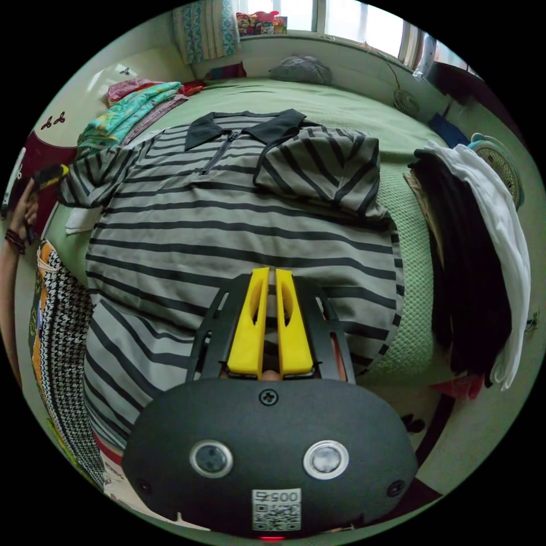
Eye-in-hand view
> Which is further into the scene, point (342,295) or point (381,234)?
point (381,234)
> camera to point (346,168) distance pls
6.4 in
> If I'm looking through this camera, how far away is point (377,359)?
4.9 in
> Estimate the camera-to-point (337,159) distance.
6.2 in
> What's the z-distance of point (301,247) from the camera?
5.9 in
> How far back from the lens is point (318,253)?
5.6 in
